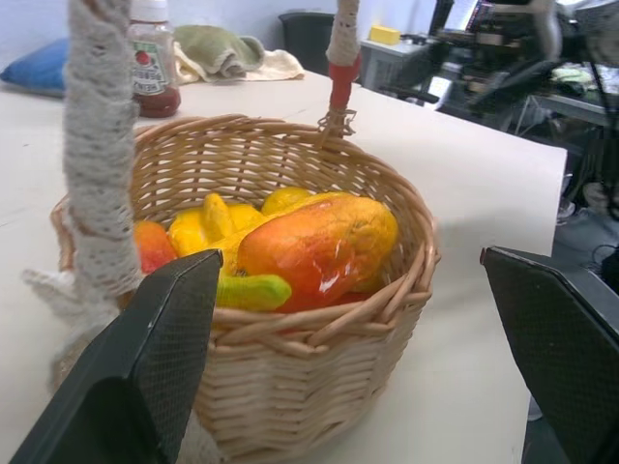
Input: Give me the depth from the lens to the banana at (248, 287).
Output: 15.7 cm
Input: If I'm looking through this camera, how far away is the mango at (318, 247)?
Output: 19.0 cm
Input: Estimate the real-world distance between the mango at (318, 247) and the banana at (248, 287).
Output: 4.7 cm
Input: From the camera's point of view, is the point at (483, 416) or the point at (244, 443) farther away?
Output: The point at (483, 416)
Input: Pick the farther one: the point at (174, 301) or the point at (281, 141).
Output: The point at (281, 141)
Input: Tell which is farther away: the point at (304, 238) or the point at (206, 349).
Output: The point at (304, 238)
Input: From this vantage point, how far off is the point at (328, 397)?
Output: 17.2 cm
